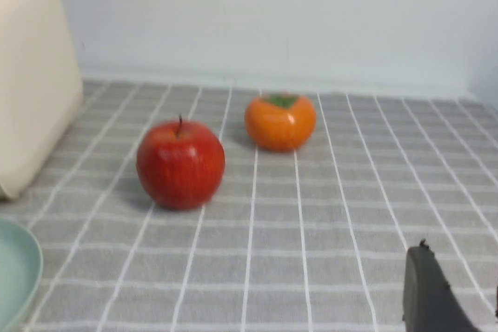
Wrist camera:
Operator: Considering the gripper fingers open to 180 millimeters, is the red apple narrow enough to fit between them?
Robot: yes
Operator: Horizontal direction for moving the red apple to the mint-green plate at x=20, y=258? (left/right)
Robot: left
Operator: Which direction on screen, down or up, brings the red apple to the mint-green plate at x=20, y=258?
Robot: down
